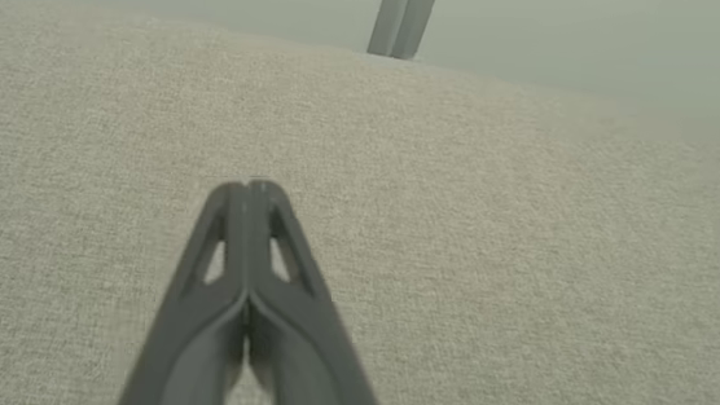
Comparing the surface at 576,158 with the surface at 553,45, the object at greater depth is the surface at 553,45.
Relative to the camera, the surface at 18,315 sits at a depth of twenty-one centimetres.
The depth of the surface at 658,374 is twenty-nine centimetres.
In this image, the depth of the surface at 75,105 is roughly thirty-one centimetres.
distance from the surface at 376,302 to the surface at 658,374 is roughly twelve centimetres
